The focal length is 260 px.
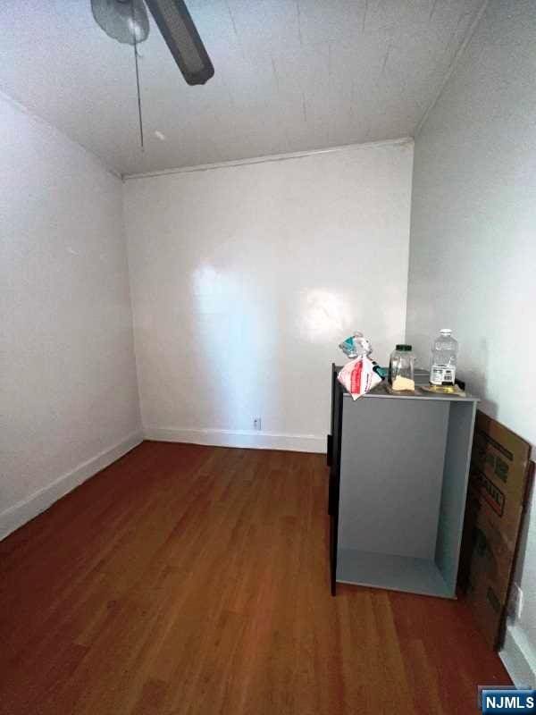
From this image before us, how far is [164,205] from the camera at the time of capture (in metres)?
2.39

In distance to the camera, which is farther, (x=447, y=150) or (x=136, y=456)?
(x=136, y=456)

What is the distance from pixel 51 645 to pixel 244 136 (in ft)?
9.68

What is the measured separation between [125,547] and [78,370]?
1297 mm

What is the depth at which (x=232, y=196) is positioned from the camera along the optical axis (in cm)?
228

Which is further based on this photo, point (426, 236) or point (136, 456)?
point (136, 456)

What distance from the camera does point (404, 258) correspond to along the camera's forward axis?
2.12m

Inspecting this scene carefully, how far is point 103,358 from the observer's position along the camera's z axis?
89.4 inches

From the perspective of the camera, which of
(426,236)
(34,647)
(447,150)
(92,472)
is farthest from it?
(92,472)

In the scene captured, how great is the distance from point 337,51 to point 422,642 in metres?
2.64

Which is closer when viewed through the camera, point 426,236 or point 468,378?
point 468,378

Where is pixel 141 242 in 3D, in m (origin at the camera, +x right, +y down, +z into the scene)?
(-1.19, -1.08, 2.48)

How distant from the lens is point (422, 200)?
71.2 inches

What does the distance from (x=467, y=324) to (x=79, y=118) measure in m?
2.65

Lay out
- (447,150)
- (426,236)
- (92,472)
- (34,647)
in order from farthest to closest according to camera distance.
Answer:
(92,472), (426,236), (447,150), (34,647)

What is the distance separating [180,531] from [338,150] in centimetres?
292

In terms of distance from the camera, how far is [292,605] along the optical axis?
1156 millimetres

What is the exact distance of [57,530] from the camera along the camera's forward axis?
5.31 feet

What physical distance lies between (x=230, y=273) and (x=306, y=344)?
93 cm

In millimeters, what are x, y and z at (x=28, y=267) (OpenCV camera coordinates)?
(-1519, -569, 1676)

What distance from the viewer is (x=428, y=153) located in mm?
1707

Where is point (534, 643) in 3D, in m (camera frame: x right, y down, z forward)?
(0.87, 0.93, 0.86)

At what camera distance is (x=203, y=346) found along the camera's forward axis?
2521 millimetres
